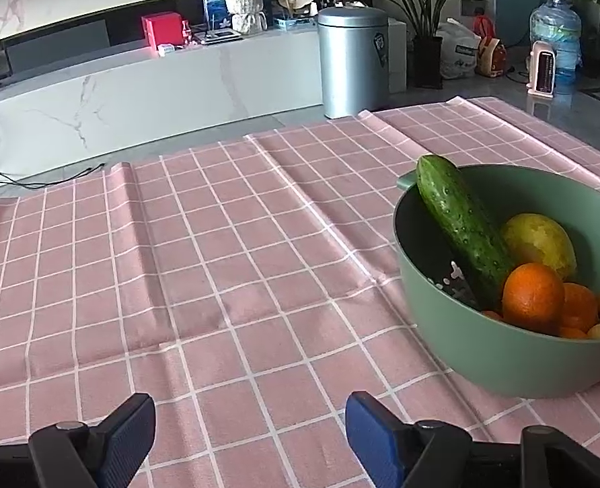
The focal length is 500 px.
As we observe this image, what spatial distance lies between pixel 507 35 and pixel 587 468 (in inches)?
111.05

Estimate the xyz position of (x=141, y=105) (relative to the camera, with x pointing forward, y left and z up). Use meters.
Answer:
(1.641, 0.539, 0.489)

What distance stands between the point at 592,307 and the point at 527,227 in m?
0.075

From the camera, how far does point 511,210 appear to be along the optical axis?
378 mm

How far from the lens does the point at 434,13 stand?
1.967 metres

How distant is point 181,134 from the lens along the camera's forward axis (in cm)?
175.5

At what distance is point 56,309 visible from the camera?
379mm

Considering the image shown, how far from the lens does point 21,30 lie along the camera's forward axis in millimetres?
1527

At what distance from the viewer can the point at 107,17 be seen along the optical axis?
1.687 meters

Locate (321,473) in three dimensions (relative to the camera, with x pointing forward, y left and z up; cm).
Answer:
(25.6, -1.4, -12.5)

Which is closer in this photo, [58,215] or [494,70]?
[58,215]

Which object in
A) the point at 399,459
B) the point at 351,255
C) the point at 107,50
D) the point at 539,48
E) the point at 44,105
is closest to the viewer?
the point at 399,459

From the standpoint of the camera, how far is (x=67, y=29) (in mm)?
1638

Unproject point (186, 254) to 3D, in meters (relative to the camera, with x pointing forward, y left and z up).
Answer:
(0.434, 0.099, -0.008)

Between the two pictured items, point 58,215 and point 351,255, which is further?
point 58,215

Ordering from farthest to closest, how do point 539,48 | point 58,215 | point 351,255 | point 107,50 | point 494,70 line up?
point 494,70, point 539,48, point 107,50, point 58,215, point 351,255

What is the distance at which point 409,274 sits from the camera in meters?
0.278

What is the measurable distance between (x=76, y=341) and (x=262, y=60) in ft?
5.201

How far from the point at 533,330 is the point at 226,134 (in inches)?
61.83

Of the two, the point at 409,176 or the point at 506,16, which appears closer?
the point at 409,176

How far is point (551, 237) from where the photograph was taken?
330 millimetres

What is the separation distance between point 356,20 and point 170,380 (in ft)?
4.985

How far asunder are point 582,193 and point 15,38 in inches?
74.54
